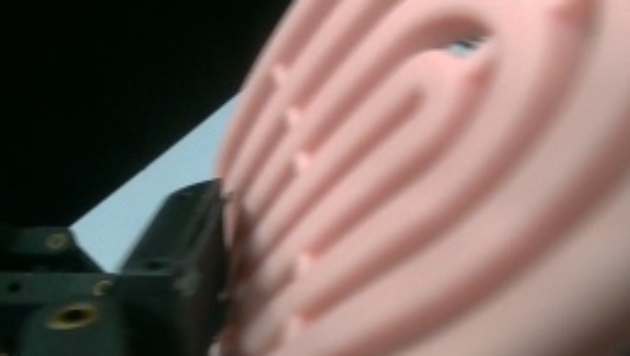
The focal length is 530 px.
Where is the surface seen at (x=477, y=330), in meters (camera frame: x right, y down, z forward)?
(0.016, 0.015, 0.054)

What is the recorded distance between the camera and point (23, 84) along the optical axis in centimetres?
99.5

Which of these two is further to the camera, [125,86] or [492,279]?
[125,86]

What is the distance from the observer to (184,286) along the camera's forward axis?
7.4 centimetres

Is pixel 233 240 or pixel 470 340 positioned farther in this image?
pixel 233 240

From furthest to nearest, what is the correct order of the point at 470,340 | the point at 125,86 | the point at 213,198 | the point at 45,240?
the point at 125,86 → the point at 45,240 → the point at 213,198 → the point at 470,340

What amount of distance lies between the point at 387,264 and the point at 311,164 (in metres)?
0.02

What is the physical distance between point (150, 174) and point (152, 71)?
72.7 centimetres

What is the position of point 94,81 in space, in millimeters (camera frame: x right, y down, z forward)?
(-456, -198, 1076)

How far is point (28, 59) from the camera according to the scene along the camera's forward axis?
3.232 ft

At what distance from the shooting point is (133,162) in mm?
1188

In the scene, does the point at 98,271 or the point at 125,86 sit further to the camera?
the point at 125,86

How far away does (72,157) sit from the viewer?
3.608 ft

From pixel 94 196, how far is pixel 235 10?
528 millimetres

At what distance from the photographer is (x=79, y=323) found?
65 mm

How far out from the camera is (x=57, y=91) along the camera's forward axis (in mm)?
1037

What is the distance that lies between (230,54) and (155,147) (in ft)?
0.92

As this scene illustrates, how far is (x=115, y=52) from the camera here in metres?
1.08

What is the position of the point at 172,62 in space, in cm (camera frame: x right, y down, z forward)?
(-31.6, -25.5, 116.4)

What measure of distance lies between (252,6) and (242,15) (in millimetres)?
34

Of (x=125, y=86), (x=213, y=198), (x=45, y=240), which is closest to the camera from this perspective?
(x=213, y=198)

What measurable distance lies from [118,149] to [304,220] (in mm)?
1163

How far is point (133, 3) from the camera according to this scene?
42.10 inches
